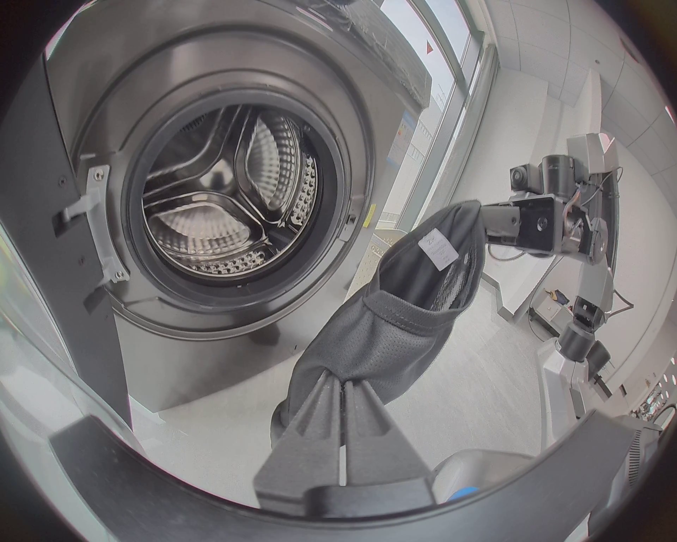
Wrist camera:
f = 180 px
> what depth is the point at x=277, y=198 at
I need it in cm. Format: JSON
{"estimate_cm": 54.5}
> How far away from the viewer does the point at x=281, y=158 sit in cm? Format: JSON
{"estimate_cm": 46.5}
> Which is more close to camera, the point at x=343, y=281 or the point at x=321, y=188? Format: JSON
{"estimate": "point at x=321, y=188"}
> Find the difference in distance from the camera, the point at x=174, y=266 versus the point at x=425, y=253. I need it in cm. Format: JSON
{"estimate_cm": 7.9}
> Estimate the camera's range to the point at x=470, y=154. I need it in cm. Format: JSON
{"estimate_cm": 168.2}
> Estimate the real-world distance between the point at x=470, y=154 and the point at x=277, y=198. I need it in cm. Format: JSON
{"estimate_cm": 242.5}
